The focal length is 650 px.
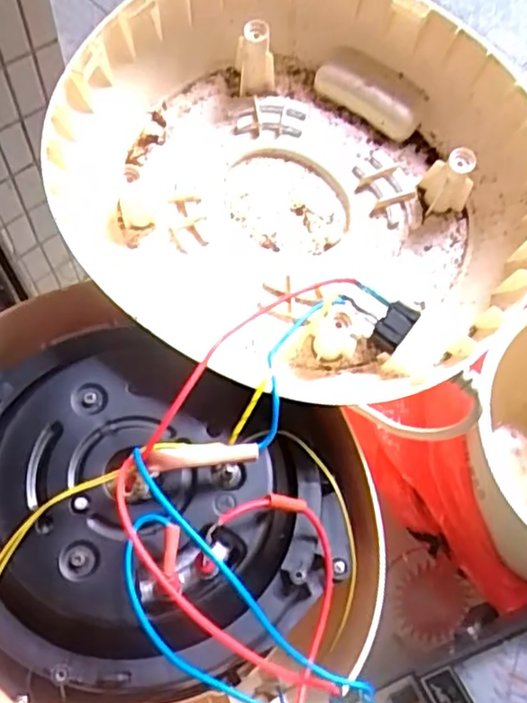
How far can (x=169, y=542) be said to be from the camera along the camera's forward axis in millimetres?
278

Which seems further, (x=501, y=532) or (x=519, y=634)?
(x=501, y=532)

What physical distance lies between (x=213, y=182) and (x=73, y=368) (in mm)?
142

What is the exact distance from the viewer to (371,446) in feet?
1.557

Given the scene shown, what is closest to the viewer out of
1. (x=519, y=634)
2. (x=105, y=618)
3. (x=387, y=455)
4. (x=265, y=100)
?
(x=105, y=618)

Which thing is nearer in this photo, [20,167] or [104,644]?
[104,644]

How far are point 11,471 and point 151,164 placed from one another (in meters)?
0.203

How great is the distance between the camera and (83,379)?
1.083 feet

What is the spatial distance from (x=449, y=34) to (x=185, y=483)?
0.948ft

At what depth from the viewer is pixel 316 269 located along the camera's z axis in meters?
0.385

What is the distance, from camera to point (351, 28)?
40.6cm

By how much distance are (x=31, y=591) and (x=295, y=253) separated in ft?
0.765

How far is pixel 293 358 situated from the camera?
0.365 meters

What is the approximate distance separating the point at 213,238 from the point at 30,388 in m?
0.138

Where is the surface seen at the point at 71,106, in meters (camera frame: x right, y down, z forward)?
(-0.106, -0.135, 0.361)

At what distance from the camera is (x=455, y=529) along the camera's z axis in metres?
0.439

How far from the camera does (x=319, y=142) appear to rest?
407 millimetres

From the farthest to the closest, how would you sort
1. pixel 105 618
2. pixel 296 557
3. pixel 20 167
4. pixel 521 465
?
pixel 20 167 > pixel 521 465 > pixel 296 557 > pixel 105 618

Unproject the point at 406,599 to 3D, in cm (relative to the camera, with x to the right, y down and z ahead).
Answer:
(12.0, 20.8, 53.8)

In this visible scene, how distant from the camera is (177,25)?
15.82 inches

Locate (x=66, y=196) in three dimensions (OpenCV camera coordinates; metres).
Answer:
(-0.106, -0.083, 0.346)

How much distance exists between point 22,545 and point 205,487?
8.9cm

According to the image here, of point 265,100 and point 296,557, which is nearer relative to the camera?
point 296,557
